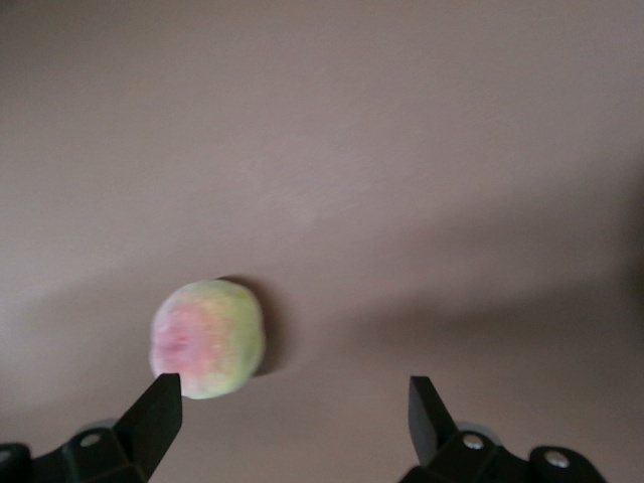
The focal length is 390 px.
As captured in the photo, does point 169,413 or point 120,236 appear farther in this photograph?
point 120,236

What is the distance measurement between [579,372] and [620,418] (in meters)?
0.035

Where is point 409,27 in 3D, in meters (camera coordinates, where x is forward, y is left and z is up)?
(0.246, -0.054, 0.137)

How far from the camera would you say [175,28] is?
11.39 inches

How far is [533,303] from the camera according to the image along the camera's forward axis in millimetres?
244

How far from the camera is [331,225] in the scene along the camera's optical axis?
274 millimetres

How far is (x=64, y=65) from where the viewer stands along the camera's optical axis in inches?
12.51

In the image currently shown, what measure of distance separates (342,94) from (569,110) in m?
0.138

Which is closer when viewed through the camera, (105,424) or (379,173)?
(379,173)

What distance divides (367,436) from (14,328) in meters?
0.338

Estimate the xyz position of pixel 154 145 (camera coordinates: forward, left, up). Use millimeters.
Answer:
(304, 133, 77)

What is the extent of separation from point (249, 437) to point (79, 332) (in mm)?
178

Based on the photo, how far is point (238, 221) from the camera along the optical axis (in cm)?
29.2

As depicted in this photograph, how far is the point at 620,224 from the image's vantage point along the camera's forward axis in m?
0.226

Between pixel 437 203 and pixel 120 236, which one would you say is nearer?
pixel 437 203

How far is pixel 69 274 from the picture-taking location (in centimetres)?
33.9

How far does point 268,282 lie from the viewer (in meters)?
0.291
